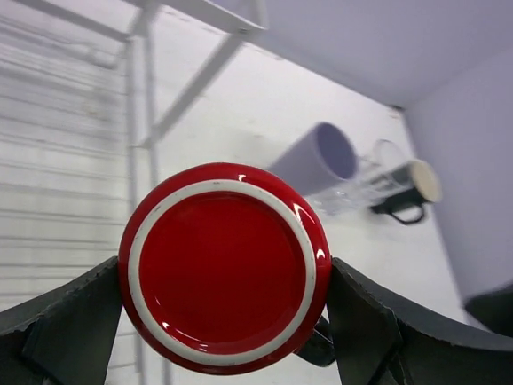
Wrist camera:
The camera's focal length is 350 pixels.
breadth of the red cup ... 7.7 cm
